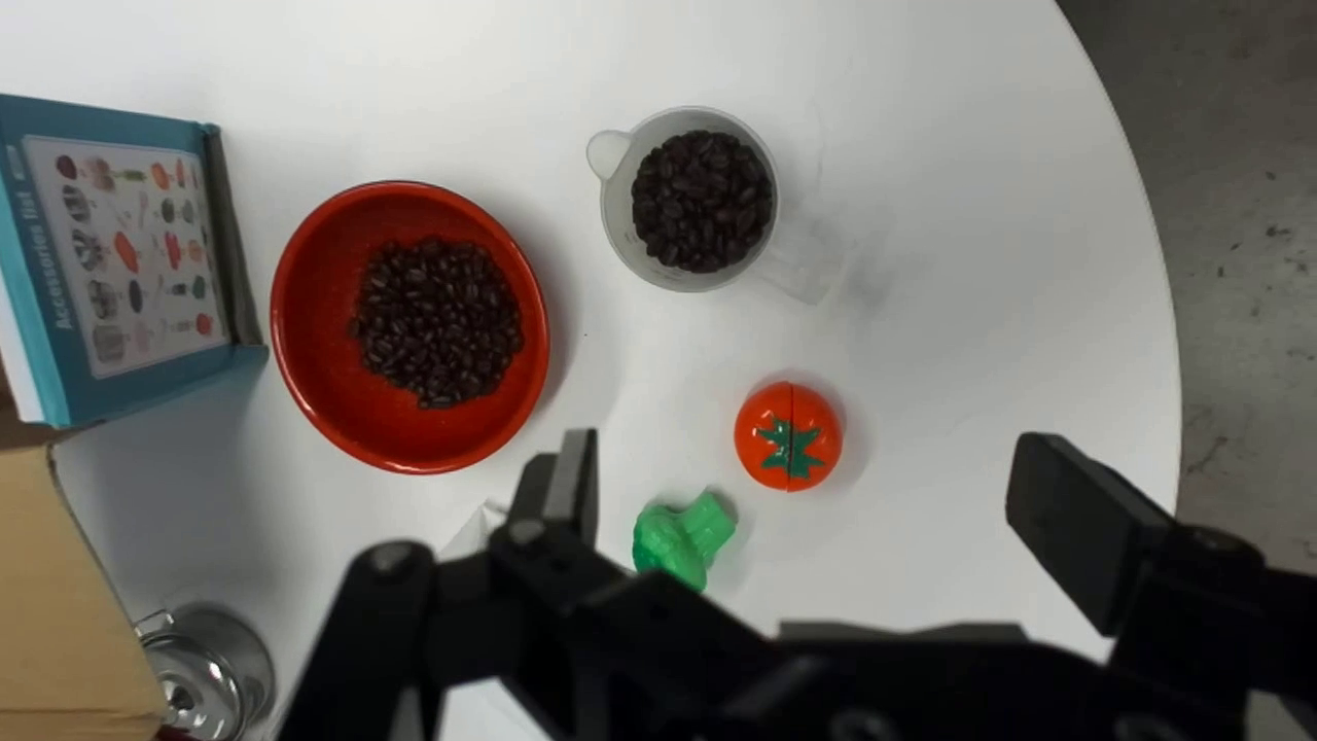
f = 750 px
Tell me which of the blue box and the red bowl is more distant from the lens. red bowl
Judging by the image, how wide do you think the tomato is? Report lengths in centimetres. Digits only. 6
I'd like to know the distance between the blue box at x=133, y=256 and the red bowl at x=413, y=327. Report lengths in centimetres. Digits only. 14
